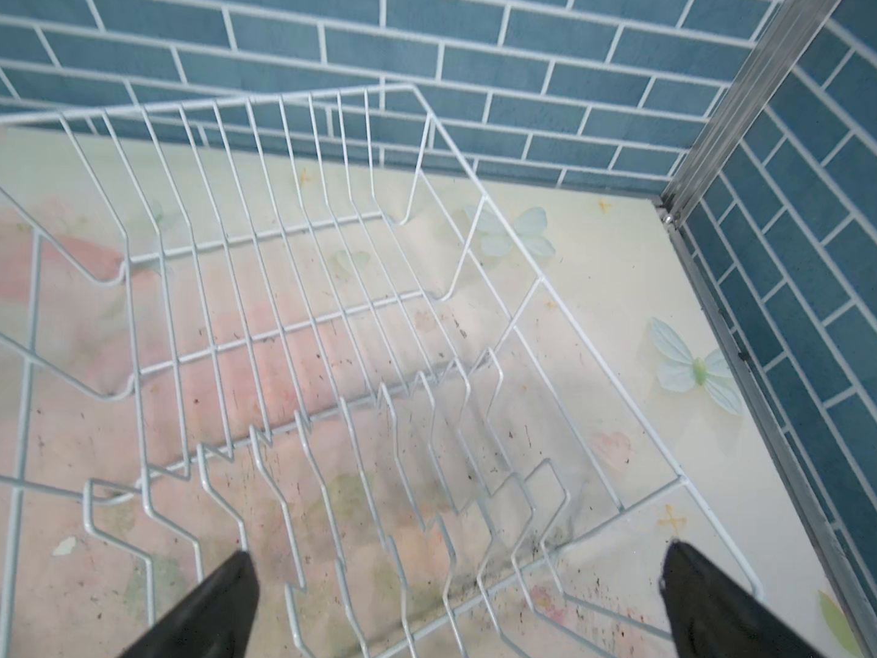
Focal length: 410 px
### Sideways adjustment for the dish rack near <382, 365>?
0.06m to the left.

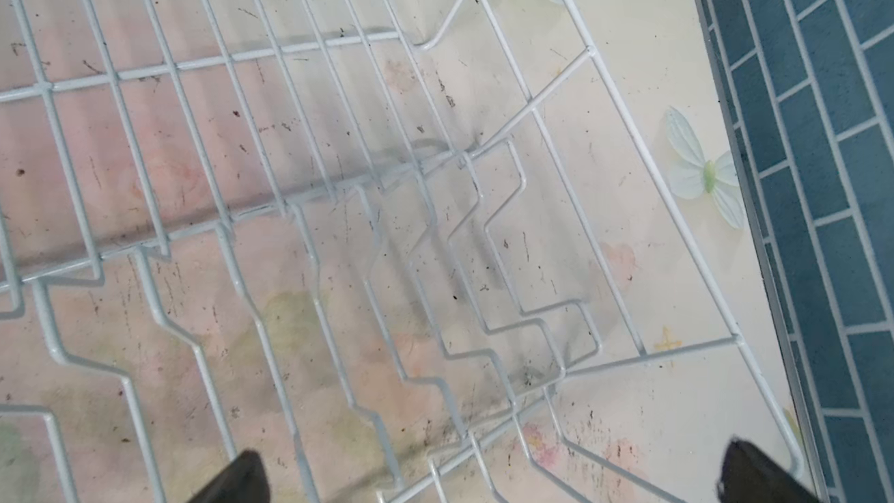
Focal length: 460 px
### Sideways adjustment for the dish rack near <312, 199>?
0.10m to the left.

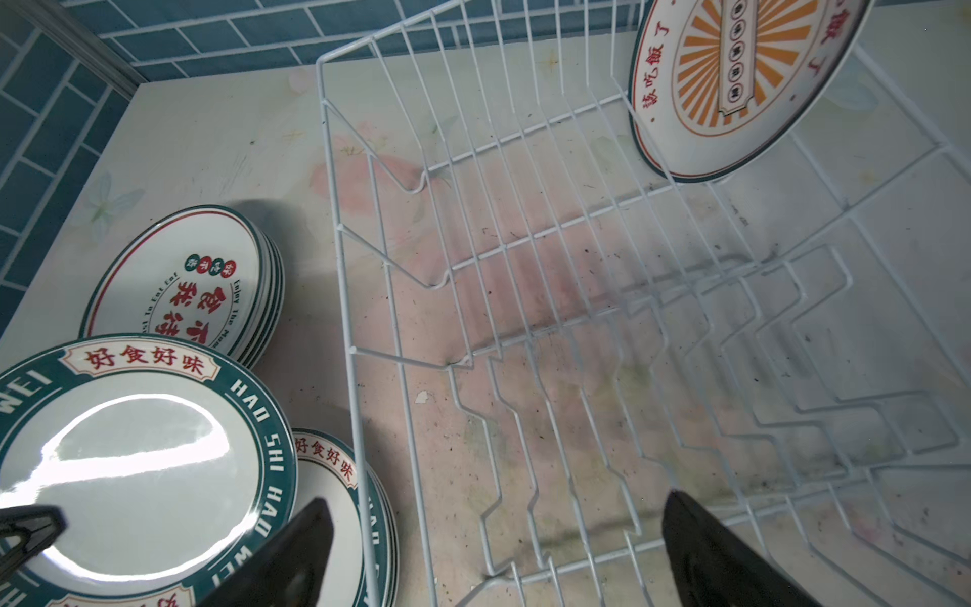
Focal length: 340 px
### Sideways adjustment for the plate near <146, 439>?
0.22m to the left.

